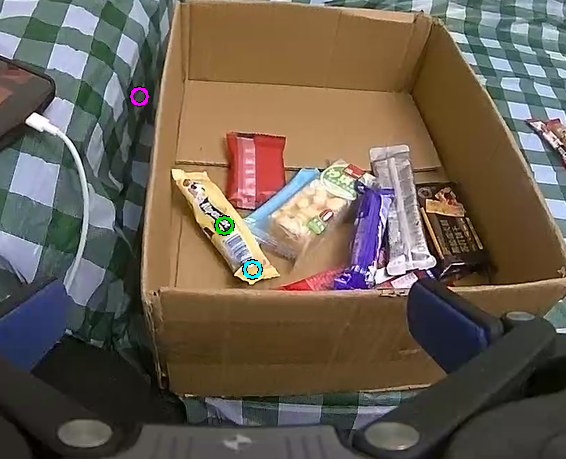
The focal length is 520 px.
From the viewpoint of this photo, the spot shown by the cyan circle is 15.3 in away.
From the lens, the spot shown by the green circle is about 15.9 in away.
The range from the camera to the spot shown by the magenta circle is 18.6 in.
